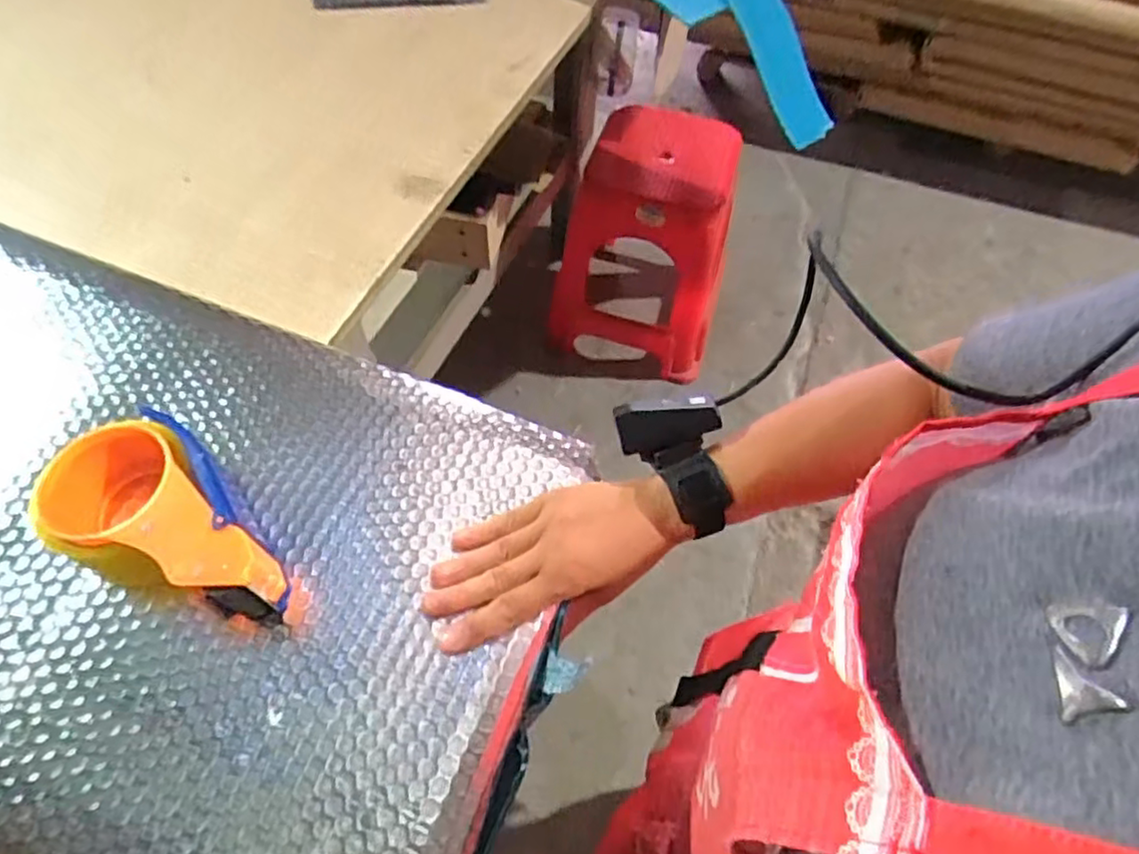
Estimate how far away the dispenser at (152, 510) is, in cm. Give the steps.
Edge pixels: (39, 474), (310, 605)
Actual span ≈ 19.0 cm
Apparent span = sqrt((310 - 39)^2 + (605 - 474)^2) = 301 px
Focal length ≈ 670 px
Depth = focal length * actual span / apparent span = 670 * 19.0 / 301 = 42.3 cm
